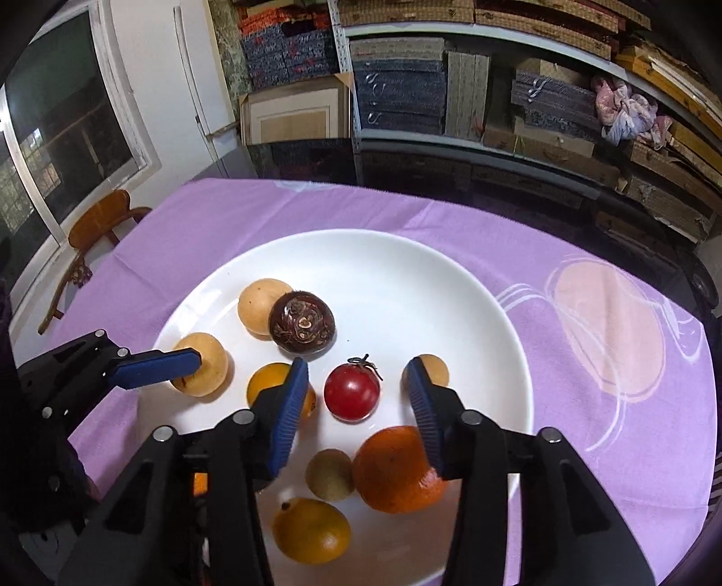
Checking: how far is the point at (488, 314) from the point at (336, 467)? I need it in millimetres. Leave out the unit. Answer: 124
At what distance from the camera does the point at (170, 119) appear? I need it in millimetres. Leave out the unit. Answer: 899
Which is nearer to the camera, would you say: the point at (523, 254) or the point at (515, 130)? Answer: point at (523, 254)
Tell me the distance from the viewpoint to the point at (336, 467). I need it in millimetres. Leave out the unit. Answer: 117
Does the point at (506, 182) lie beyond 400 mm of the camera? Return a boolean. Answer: True
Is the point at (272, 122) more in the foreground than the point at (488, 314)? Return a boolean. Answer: False
